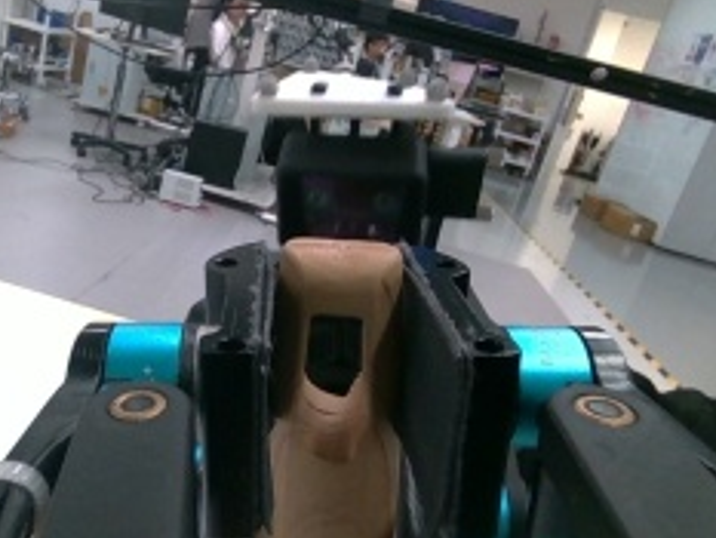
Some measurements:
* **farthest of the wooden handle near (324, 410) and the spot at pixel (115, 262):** The spot at pixel (115, 262).
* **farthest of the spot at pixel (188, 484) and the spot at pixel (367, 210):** The spot at pixel (367, 210).
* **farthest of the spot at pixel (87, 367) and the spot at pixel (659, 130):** The spot at pixel (659, 130).
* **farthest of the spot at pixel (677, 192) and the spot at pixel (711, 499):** The spot at pixel (677, 192).
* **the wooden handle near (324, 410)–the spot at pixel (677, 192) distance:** 4981 mm.
